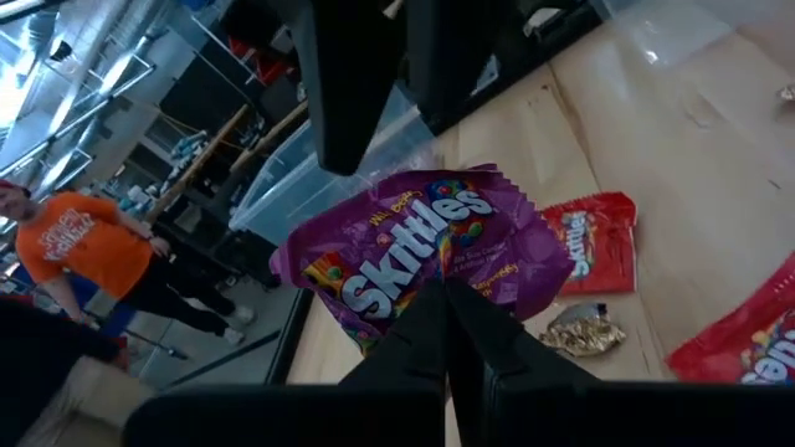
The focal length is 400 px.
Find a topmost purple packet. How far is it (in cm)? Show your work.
Location: (360, 253)
Edge pixels: (292, 282), (548, 227)
Size in the image = sqrt((548 - 292)^2 + (282 - 227)^2) = 262 px
Physical size ≈ 7.5 cm
Distance = focal length * physical size / size in the image = 400 * 7.5 / 262 = 11.5 cm
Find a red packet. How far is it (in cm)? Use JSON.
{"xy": [591, 221], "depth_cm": 28.9}
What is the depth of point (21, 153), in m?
4.466
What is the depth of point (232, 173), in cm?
337.5
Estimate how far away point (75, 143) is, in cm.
451.8
